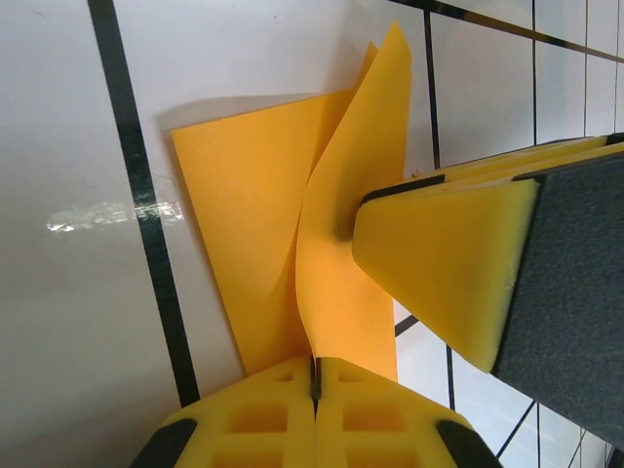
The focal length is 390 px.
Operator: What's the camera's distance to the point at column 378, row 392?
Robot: roughly 7.2 centimeters
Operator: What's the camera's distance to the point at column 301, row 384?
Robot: roughly 7.6 centimeters
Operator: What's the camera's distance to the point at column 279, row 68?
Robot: roughly 8.5 centimeters
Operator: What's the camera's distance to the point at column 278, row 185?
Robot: roughly 8.5 centimeters
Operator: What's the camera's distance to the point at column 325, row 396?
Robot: roughly 7.1 centimeters
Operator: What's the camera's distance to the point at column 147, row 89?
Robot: roughly 6.6 centimeters
